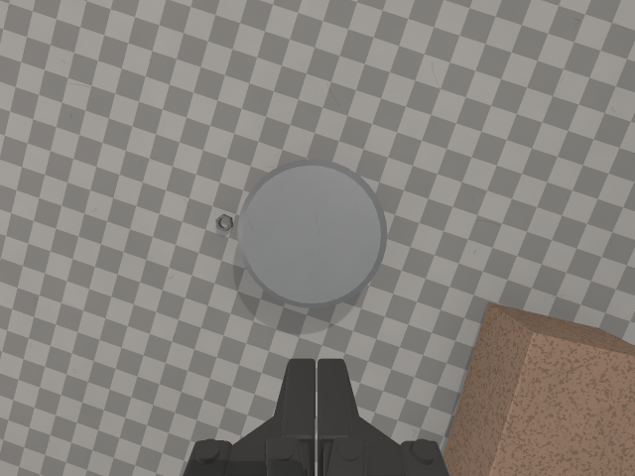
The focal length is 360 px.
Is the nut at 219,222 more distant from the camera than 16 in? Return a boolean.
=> false
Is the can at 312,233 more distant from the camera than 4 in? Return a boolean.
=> true
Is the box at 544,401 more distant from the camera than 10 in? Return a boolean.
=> false
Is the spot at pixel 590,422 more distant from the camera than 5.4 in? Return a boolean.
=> true
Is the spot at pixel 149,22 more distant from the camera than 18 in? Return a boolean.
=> false
